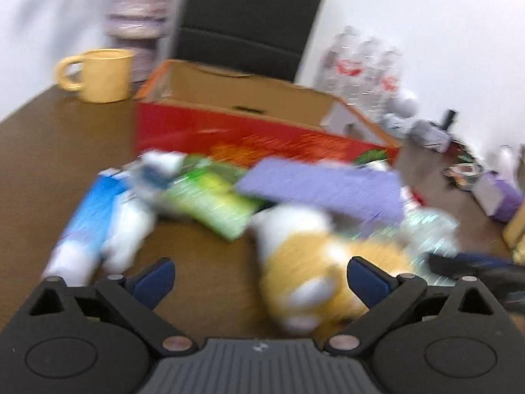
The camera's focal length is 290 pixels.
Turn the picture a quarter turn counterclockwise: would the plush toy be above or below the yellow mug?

above

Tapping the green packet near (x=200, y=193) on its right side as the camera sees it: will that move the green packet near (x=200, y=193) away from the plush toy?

yes

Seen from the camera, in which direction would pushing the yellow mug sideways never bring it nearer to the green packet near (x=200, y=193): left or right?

left

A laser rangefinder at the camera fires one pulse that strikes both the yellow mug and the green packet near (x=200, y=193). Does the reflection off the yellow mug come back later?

yes

